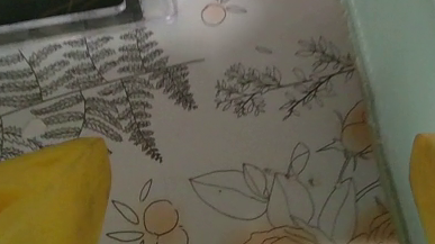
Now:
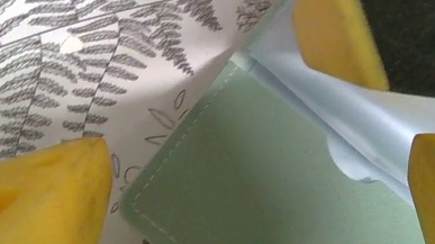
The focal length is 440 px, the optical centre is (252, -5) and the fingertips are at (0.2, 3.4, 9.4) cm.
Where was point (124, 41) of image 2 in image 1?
[89, 123]
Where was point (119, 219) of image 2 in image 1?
out of view
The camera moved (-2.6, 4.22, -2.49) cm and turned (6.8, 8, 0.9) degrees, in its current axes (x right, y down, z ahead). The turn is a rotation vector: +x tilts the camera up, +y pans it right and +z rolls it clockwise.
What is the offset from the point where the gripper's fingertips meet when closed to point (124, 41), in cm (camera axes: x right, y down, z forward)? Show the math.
Same point in image 1: (89, 123)
Lens distortion: small
Corrected for the turn = (89, 123) rotated by (-6.8, -8, -0.9) degrees = (8, 196)
Shift in y = 196 - 41 = 155 px
Pixels from centre = 196 - (-5) = 201 px
Depth = (focal length * move down - pixels from centre * move ahead) / shift = (440 * 4.22 - 201 * (-2.49)) / 155 = (1856.8 - (-500.49)) / 155 = 2357.29 / 155 = 15.2 cm
Right of the camera = (x - centre x) * depth / focal length = (124 - 252) * 15.2 / 440 = -4.4 cm
Down from the camera = (y - centre y) * depth / focal length = (41 - (-5)) * 15.2 / 440 = 1.6 cm
From the fingertips = (right, down, depth) - fingertips = (-4.4, 1.6, 15.2) - (0.2, 3.4, 9.4) = (-4.6, -1.8, 5.8) cm
Between the fingers? no
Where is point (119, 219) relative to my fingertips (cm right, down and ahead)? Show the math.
Same point in image 1: out of view, so can't triangulate
Estimated depth ≈ 12.9 cm
Right of the camera = (x - centre x) * depth / focal length = (119 - 252) * 12.9 / 440 = -3.9 cm
Down from the camera = (y - centre y) * depth / focal length = (219 - (-5)) * 12.9 / 440 = 6.6 cm
From the fingertips = (right, down, depth) - fingertips = (-3.9, 6.6, 12.9) - (0.2, 3.4, 9.4) = (-4.1, 3.2, 3.5) cm
Between the fingers? no
